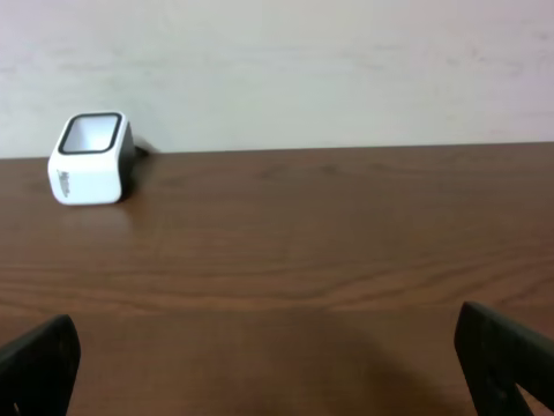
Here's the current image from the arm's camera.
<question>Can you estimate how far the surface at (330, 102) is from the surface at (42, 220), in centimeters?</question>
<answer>43.0cm</answer>
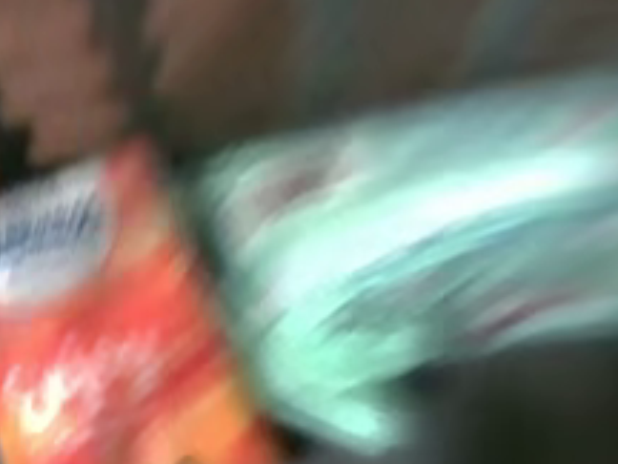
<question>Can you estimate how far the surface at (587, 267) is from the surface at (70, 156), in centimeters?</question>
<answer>11.1cm</answer>
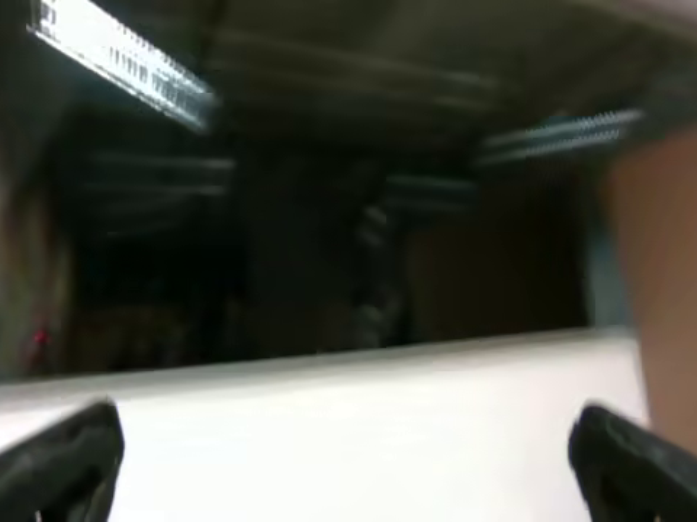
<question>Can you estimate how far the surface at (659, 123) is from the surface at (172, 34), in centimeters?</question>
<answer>106.6cm</answer>
